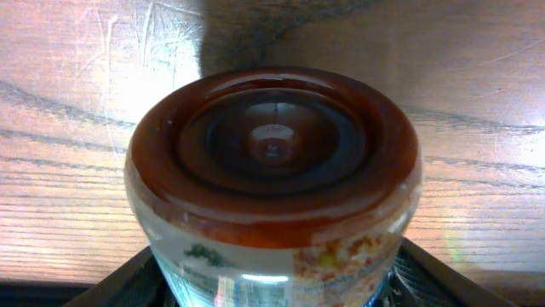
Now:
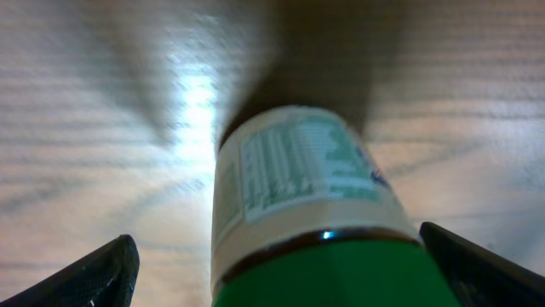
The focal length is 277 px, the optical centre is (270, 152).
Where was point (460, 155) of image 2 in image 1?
out of view
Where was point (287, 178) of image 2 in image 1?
out of view
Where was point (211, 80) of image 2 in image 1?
out of view
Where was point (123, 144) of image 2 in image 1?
out of view
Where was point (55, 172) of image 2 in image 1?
out of view
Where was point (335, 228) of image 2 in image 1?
out of view
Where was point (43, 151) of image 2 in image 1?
out of view
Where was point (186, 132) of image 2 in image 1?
out of view
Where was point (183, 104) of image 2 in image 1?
out of view
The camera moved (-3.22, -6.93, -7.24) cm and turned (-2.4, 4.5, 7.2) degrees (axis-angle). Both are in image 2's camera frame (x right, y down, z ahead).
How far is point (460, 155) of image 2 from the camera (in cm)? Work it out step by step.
Same point in image 1: out of view, so can't triangulate
Depth by eye ≈ 14.2 cm
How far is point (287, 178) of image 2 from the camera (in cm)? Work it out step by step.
Same point in image 1: out of view, so can't triangulate
Depth by eye ≈ 7.9 cm
